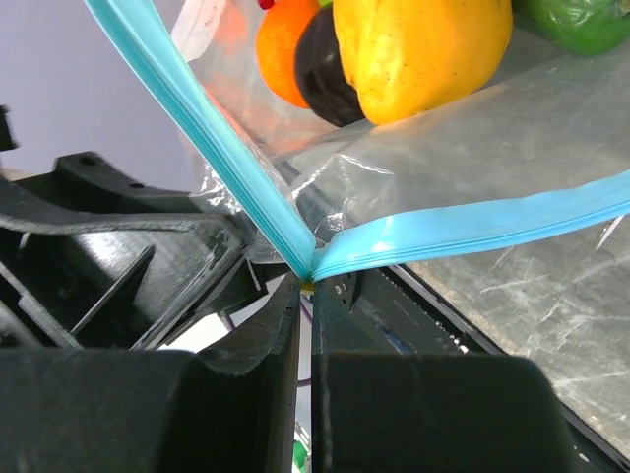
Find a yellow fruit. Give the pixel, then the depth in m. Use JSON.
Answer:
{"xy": [423, 48], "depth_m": 0.157}

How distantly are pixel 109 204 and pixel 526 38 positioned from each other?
219mm

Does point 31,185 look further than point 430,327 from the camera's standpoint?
No

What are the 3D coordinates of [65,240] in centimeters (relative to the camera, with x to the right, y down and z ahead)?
(-9.6, 0.2, 14.3)

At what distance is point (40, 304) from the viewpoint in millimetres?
142

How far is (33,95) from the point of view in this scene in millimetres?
459

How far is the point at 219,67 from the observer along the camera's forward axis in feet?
1.62

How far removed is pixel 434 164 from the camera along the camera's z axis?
26.6cm

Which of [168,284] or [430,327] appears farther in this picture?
[430,327]

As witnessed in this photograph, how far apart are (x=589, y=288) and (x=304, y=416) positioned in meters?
0.61

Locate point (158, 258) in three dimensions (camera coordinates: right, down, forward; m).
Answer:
(-0.055, 0.008, 0.130)

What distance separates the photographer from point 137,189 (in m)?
0.18

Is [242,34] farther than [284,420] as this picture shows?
Yes

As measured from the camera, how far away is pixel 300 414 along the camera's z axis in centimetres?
72.3

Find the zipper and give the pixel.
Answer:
[492,223]

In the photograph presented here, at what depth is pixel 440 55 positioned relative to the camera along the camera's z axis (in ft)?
0.52

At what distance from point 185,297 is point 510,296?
210 mm

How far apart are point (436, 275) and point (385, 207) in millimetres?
70

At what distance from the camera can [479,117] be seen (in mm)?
226
